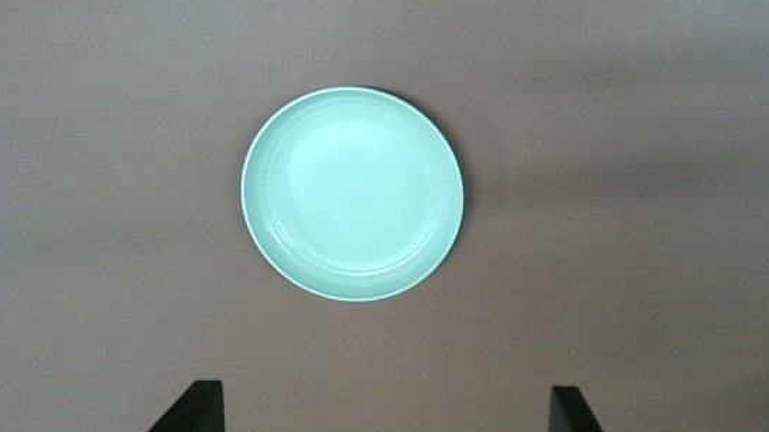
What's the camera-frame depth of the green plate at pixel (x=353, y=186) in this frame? 515 millimeters, roughly.
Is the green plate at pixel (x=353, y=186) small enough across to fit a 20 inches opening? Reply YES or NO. YES
